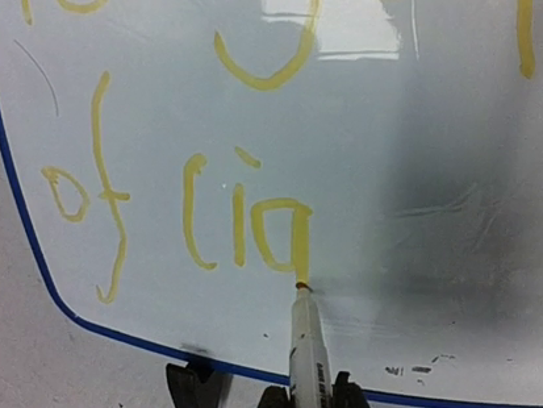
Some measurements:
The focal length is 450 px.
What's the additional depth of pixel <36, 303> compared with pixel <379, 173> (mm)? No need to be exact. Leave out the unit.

131

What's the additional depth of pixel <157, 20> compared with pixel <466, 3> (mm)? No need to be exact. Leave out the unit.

27

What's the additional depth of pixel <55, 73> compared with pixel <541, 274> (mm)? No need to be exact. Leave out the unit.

21

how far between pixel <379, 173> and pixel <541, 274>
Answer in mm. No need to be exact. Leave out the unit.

58

